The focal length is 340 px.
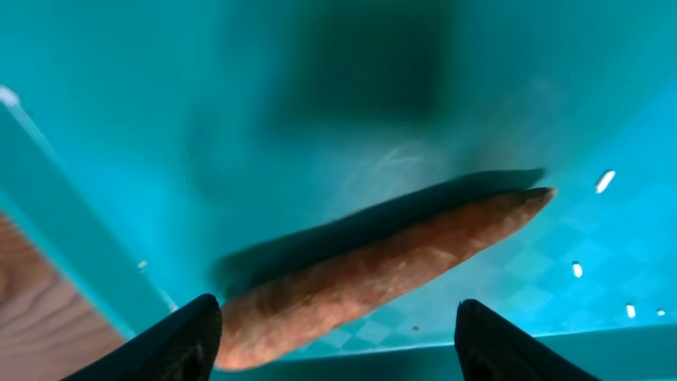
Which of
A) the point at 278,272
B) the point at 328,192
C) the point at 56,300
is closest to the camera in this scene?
the point at 328,192

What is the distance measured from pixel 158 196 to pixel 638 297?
0.17 m

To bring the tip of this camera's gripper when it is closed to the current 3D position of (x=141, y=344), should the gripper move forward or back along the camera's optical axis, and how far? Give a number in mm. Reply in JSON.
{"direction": "back", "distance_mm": 30}

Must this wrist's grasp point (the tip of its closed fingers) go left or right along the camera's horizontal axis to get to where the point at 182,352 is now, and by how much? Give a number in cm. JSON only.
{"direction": "left", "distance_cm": 3.4}

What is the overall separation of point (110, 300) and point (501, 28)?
160 millimetres

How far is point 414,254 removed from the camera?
0.330ft

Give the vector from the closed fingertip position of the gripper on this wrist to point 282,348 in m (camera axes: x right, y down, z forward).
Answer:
(-0.018, 0.019, 0.021)

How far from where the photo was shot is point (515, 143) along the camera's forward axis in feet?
0.31

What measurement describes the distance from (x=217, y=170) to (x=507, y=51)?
89 mm

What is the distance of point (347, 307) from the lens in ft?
0.35

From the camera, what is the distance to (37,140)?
11.2 centimetres

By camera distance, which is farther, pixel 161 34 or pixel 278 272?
pixel 278 272

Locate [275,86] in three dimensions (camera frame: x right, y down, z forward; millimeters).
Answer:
(-18, -29, 94)

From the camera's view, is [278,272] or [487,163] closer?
[487,163]

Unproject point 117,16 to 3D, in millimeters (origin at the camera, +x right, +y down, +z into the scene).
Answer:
(-58, -46, 89)

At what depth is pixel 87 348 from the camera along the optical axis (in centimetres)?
18.3

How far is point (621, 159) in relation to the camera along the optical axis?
0.306 feet

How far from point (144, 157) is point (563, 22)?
123mm

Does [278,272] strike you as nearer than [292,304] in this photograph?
No

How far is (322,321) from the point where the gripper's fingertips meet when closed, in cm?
1.7

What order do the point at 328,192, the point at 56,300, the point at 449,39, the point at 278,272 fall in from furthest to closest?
the point at 56,300 → the point at 278,272 → the point at 328,192 → the point at 449,39

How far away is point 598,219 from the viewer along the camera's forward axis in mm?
104

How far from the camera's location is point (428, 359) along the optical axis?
0.15 m

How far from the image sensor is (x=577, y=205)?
4.04 inches

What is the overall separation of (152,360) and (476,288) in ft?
0.35

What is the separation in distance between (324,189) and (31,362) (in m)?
0.22

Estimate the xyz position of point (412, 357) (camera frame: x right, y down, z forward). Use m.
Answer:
(0.032, 0.073, 0.151)
